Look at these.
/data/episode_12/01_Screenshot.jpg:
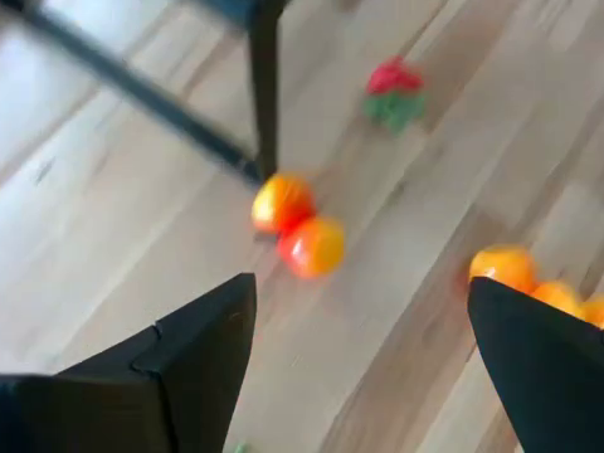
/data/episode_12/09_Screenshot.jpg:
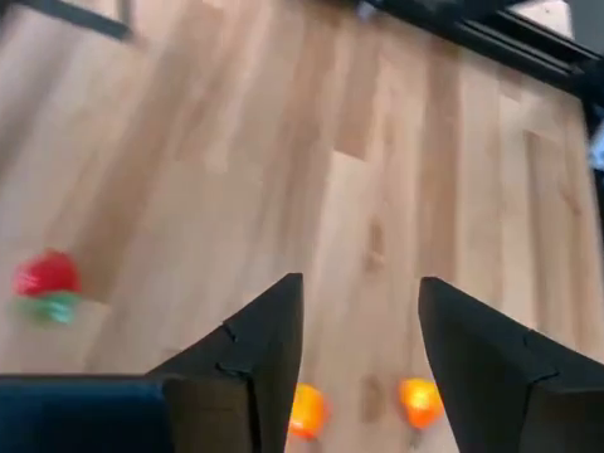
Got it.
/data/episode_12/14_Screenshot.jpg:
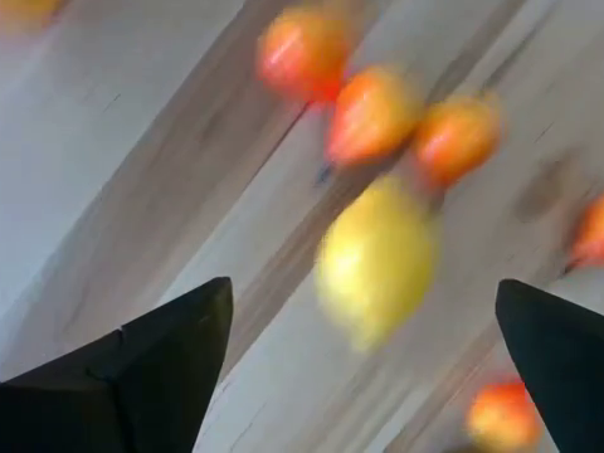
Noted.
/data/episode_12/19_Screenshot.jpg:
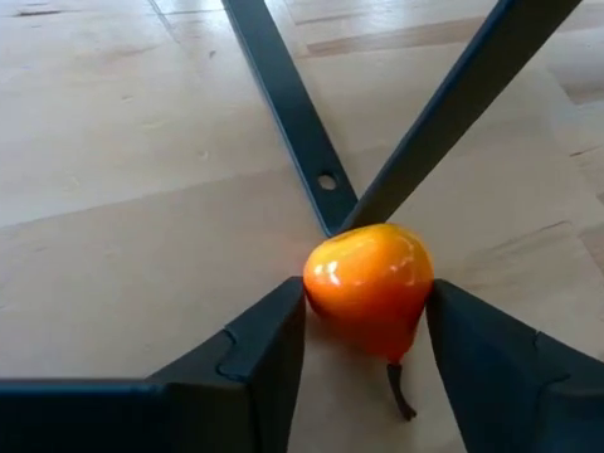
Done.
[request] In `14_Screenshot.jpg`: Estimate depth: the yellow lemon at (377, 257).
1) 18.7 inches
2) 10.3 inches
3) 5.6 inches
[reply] 3) 5.6 inches
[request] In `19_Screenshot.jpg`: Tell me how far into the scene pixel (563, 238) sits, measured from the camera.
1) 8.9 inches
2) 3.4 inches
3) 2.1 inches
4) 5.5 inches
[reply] 4) 5.5 inches
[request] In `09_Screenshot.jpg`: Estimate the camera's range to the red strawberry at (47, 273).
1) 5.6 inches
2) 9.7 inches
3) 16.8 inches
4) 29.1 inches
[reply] 2) 9.7 inches
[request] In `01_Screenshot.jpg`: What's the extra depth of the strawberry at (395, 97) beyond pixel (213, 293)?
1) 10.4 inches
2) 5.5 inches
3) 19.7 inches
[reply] 2) 5.5 inches
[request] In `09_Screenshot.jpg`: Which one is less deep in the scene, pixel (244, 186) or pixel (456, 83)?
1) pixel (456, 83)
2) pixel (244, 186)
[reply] 2) pixel (244, 186)
